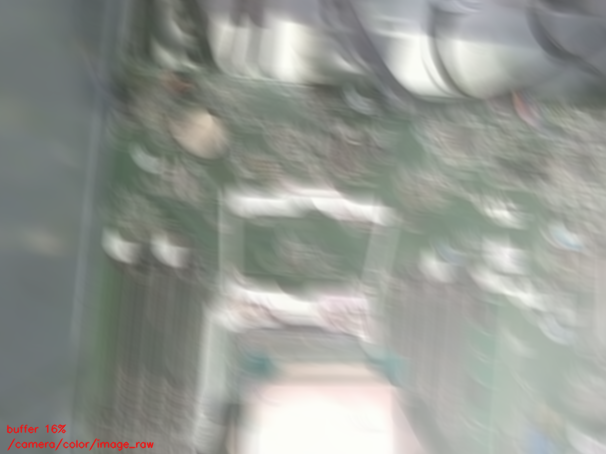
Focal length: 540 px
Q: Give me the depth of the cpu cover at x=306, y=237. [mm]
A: About 248 mm.
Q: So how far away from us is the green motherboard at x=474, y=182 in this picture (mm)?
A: About 253 mm.
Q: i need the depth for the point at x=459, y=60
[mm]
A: About 267 mm.
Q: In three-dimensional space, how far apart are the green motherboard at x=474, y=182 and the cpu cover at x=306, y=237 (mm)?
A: About 83 mm.
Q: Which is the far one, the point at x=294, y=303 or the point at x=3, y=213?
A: The point at x=294, y=303.
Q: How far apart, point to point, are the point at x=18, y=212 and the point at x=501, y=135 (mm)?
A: About 206 mm.
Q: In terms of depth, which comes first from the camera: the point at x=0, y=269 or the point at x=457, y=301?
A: The point at x=0, y=269.
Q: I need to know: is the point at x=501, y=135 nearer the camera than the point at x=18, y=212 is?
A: No.
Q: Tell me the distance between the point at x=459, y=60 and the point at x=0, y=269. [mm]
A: About 221 mm.
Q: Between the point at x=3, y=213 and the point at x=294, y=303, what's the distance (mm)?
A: About 125 mm.
